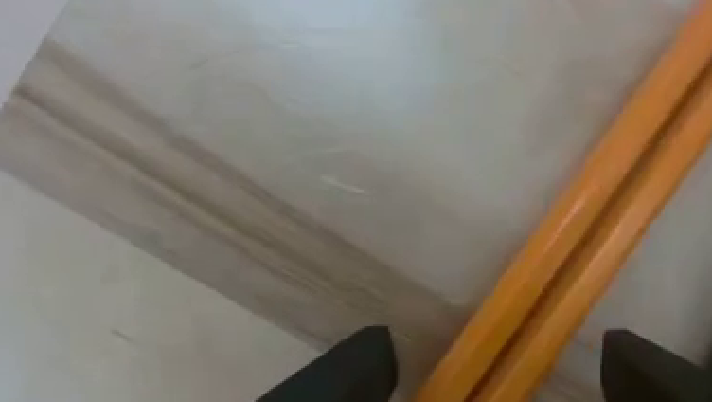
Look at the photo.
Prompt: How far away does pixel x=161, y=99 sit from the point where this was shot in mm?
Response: 106 millimetres from the camera.

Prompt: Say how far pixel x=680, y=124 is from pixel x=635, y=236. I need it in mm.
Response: Straight line: 22 millimetres.

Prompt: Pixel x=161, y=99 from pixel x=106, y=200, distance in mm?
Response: Roughly 18 millimetres.

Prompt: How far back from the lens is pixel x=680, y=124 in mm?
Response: The camera is 105 millimetres from pixel x=680, y=124.

